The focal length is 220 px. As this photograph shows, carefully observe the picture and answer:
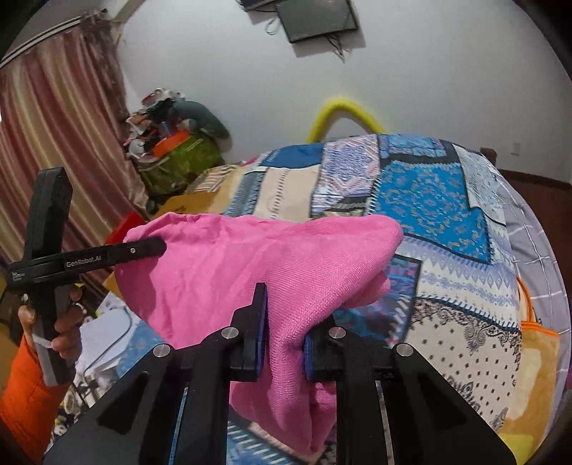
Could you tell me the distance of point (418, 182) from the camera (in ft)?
1.400

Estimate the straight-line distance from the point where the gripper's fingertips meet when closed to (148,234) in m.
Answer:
0.167

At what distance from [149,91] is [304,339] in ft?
7.263

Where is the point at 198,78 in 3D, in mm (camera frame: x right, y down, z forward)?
(-597, -1170, 1235)

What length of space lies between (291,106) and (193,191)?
2.737 feet

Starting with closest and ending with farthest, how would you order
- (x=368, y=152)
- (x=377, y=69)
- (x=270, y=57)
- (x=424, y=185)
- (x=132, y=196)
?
1. (x=424, y=185)
2. (x=368, y=152)
3. (x=377, y=69)
4. (x=270, y=57)
5. (x=132, y=196)

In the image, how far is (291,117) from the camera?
130.1 cm

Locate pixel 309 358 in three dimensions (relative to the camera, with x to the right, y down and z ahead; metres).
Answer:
(0.011, 0.044, 0.071)

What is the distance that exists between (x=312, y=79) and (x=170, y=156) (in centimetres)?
104.9

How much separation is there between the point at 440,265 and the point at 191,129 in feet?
5.372

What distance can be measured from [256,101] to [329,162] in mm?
1044

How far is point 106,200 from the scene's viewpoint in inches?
50.74

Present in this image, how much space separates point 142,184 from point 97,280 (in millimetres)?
879

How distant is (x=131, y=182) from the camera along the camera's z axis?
150.2 centimetres

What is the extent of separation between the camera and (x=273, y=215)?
58.3cm

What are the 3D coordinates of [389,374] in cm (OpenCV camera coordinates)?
(3.9, 4.9, 6.0)

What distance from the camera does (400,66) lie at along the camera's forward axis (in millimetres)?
798

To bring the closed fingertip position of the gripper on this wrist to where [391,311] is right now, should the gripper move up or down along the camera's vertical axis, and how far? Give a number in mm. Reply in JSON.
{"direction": "down", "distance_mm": 54}

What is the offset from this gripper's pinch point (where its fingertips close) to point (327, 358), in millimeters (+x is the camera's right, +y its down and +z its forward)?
(16, 7, -60)

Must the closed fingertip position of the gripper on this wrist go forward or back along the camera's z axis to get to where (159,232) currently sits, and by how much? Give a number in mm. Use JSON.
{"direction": "forward", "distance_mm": 83}

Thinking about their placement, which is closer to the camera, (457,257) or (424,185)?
(457,257)

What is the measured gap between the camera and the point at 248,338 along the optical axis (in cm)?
7.7

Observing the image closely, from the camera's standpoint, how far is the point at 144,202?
61.56 inches

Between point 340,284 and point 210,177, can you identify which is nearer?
point 340,284

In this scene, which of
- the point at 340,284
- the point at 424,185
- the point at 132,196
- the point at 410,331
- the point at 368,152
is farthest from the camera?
the point at 132,196

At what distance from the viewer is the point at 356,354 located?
6.4 centimetres

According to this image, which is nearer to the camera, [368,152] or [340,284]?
[340,284]
